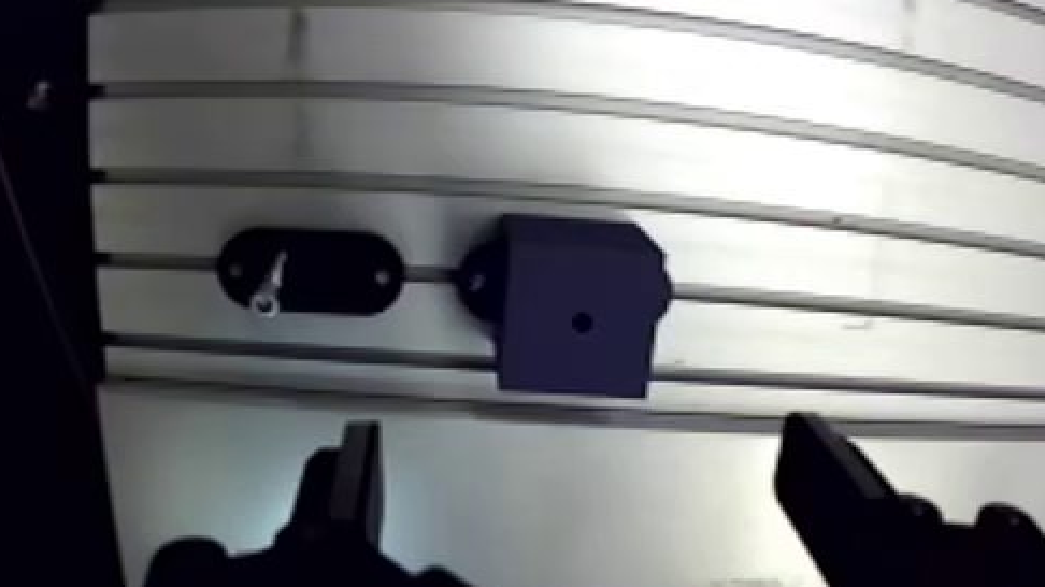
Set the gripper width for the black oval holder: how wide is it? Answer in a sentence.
The estimated width of the black oval holder is 46 mm.
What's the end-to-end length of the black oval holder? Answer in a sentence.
The longest visible dimension of the black oval holder is 106 mm.
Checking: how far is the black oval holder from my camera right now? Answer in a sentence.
The distance between the lens and the black oval holder is 443 mm.
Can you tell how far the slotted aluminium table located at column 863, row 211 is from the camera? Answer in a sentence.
Measured from the camera, the slotted aluminium table is 431 mm away.
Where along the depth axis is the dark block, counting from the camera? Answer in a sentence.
Relative to the camera, the dark block sits at a depth of 386 mm.
